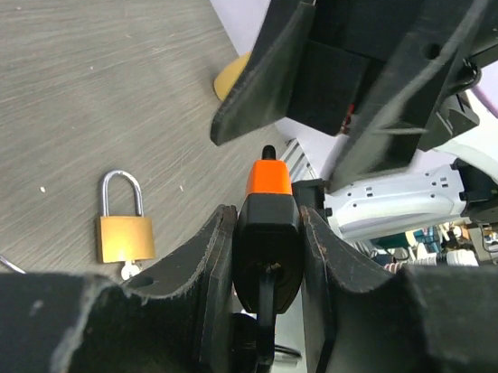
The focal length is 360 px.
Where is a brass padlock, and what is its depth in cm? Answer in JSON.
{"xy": [125, 235], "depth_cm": 39.4}
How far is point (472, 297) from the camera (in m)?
0.033
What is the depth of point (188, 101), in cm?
58.1
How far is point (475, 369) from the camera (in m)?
0.029
